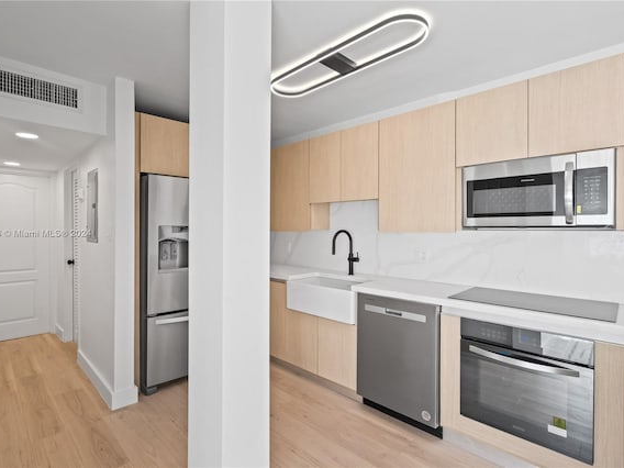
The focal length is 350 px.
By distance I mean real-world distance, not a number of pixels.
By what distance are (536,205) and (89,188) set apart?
3463mm

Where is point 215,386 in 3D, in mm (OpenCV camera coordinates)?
(-384, 607, 1375)

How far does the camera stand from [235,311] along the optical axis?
1383 mm

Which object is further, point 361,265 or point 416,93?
point 361,265

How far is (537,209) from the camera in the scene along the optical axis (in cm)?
215

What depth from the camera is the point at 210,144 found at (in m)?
1.42

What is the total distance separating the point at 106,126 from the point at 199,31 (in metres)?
1.59

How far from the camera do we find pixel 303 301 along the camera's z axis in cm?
300

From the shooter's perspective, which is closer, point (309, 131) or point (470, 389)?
point (470, 389)

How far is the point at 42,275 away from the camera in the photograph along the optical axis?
4.27 m

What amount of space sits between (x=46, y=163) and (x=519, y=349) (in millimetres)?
4629

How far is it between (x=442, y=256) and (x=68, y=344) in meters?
4.18

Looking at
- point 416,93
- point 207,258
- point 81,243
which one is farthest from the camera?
point 81,243

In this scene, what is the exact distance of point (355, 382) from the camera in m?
2.67

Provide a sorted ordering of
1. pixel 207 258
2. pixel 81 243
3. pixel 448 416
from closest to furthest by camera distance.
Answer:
pixel 207 258 → pixel 448 416 → pixel 81 243

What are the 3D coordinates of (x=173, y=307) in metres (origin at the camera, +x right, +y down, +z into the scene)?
(-1.16, 0.61, 2.86)

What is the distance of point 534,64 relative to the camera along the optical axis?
87.5 inches

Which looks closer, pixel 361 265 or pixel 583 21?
pixel 583 21

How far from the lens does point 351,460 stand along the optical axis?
2.02 m

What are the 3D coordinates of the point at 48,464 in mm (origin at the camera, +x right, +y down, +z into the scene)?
(-1491, 1303, 1924)

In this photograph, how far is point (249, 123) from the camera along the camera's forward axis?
56.6 inches

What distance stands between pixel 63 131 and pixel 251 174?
1973 mm

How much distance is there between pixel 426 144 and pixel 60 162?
3710mm
